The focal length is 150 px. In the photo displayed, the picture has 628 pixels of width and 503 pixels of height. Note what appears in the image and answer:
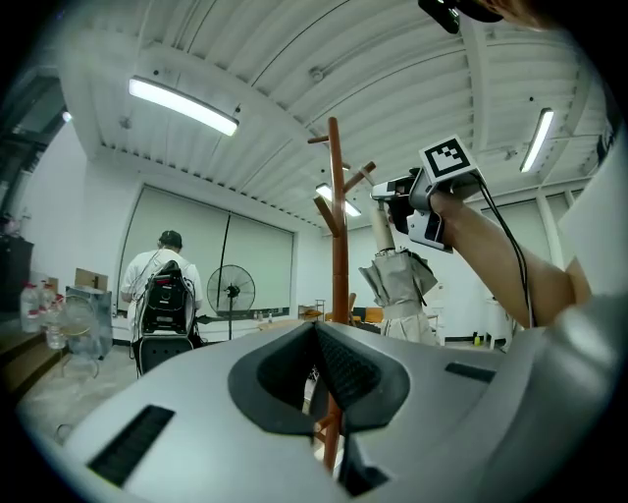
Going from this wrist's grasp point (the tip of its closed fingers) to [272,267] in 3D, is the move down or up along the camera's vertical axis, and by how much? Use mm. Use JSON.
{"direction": "down", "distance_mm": 752}

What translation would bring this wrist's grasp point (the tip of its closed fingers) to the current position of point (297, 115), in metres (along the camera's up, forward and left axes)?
(2.764, 2.255, 0.373)

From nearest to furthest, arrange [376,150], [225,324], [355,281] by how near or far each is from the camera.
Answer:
[376,150] → [225,324] → [355,281]

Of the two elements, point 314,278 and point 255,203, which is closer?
point 255,203

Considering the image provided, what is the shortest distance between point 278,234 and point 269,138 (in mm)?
4496

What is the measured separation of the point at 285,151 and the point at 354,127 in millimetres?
1768

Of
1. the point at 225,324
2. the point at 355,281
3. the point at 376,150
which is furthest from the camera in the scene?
the point at 355,281

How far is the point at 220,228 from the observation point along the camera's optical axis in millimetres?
4997

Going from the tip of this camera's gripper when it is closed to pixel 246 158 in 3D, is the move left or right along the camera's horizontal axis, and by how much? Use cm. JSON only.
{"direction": "left", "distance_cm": 188.9}

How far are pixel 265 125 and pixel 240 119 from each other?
0.54 m

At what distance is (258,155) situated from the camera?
3387 millimetres

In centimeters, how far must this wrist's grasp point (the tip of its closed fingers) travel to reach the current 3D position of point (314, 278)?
790.9

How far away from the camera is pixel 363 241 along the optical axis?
6725 millimetres

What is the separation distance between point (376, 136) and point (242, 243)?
5675mm

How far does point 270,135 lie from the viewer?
9.156 feet

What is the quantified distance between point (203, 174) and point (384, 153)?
5.42 m

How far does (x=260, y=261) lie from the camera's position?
614.7cm

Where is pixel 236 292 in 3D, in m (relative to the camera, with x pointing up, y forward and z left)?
(-1.235, 3.944, 2.306)

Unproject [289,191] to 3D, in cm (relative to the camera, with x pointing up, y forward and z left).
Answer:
(209.2, 500.3, 92.2)

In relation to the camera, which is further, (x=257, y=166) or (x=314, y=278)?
(x=314, y=278)

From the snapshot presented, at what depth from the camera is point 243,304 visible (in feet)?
12.90

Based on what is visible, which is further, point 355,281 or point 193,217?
point 355,281

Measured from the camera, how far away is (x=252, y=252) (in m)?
5.90

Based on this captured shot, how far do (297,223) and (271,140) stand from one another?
4.52 meters

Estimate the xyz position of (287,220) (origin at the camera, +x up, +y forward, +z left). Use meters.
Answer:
(1.396, 6.856, 1.323)

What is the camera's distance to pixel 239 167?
147.38 inches

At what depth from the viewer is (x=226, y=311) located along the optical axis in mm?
4314
